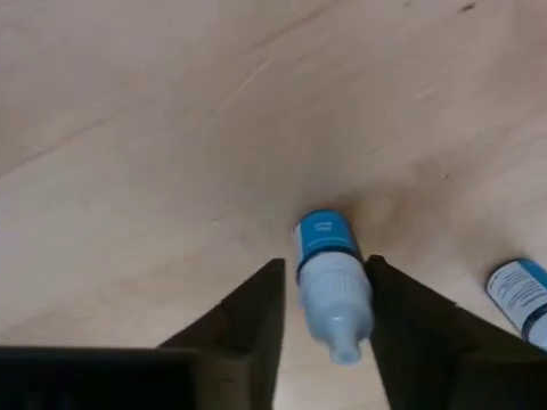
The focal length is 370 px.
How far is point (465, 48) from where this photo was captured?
3.61 inches

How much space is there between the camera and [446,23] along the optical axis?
8.9cm

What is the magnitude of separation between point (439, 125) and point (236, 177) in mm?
58

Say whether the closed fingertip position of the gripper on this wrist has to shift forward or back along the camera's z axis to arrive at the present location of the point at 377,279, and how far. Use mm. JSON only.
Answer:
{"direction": "back", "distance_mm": 21}

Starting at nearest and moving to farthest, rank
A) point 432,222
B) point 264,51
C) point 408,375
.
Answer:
point 408,375, point 264,51, point 432,222

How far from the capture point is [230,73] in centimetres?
9.5

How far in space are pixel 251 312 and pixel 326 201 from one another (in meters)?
0.046

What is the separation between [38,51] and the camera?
0.307ft

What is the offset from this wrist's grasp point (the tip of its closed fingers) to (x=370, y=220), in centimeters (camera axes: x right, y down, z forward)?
(1.9, -1.5, 0.4)

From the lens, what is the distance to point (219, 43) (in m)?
0.092

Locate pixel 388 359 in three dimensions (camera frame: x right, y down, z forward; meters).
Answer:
(0.026, 0.035, 0.082)

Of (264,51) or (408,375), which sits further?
(264,51)

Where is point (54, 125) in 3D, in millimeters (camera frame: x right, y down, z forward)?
(-60, -22, 102)

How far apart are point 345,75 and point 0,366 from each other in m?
0.089

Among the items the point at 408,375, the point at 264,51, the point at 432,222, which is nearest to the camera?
the point at 408,375

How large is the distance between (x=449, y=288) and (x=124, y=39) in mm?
124

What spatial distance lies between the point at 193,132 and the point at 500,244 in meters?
0.102

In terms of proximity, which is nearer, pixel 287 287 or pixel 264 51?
pixel 264 51

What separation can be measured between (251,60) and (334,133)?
0.096 ft

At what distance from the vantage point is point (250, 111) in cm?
9.9

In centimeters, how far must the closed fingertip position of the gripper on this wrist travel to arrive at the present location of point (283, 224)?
1.7

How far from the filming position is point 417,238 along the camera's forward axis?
11.6cm

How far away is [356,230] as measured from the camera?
11.5cm

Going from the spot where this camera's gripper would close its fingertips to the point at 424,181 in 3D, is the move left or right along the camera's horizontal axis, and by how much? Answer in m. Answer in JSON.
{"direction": "right", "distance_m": 0.033}

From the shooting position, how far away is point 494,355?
0.167ft

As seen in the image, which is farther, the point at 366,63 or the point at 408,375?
the point at 366,63

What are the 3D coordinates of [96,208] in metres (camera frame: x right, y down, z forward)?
(-0.054, 0.001, 0.113)
